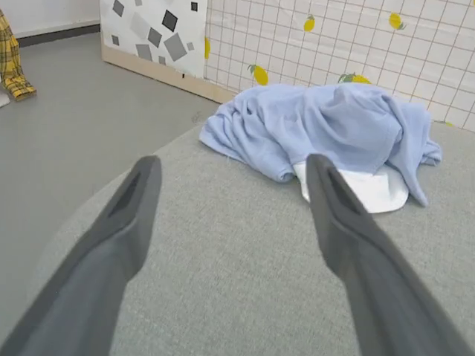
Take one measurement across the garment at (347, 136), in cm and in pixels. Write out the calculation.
Actual span ≈ 27.1 cm
Edge pixels: (213, 115), (441, 152)
Span in pixels = sqrt((441 - 213)^2 + (152 - 115)^2) = 231 px
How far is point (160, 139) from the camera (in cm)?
116.5
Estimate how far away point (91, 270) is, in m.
0.07
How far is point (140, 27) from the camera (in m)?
1.47
